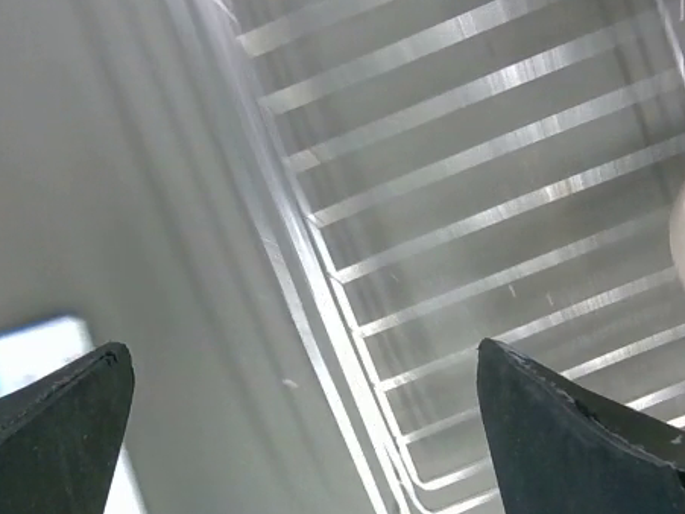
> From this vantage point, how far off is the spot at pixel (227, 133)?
30.6 centimeters
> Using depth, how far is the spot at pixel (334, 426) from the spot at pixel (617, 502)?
25.1 centimeters
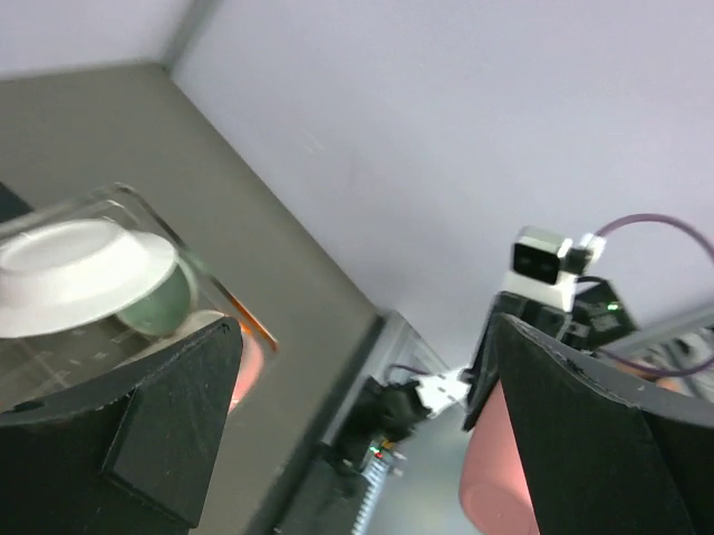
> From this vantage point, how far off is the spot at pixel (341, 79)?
80.7 centimeters
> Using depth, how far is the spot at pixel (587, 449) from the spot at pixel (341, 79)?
82.3 centimeters
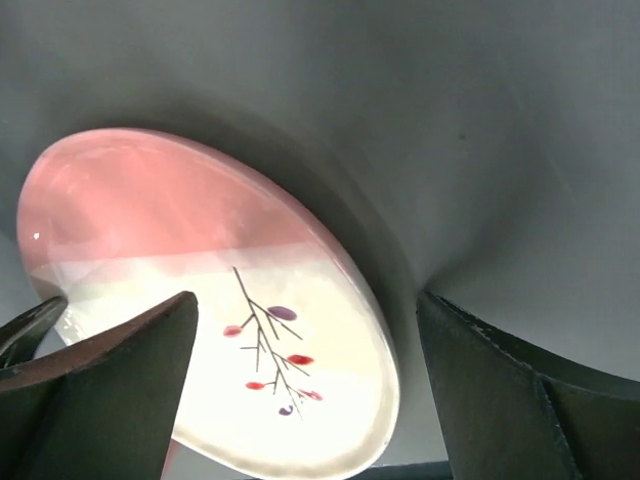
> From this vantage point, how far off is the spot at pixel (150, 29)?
13.6 centimeters
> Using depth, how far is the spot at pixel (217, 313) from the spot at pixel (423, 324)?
9.5 centimeters
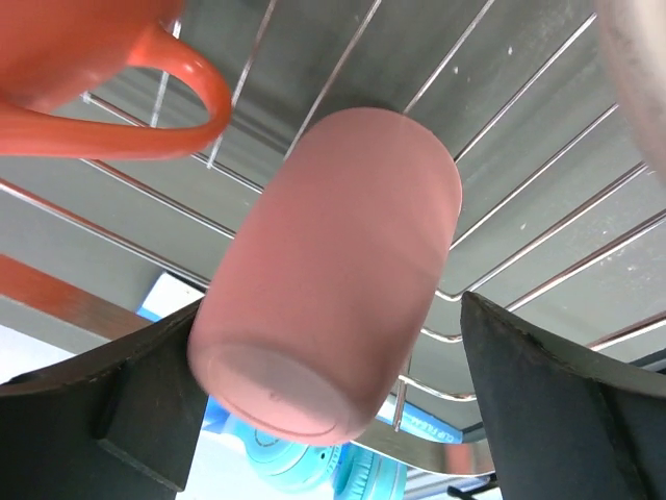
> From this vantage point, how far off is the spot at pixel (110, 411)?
7.8 centimeters
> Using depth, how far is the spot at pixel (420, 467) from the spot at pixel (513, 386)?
9.2 centimeters
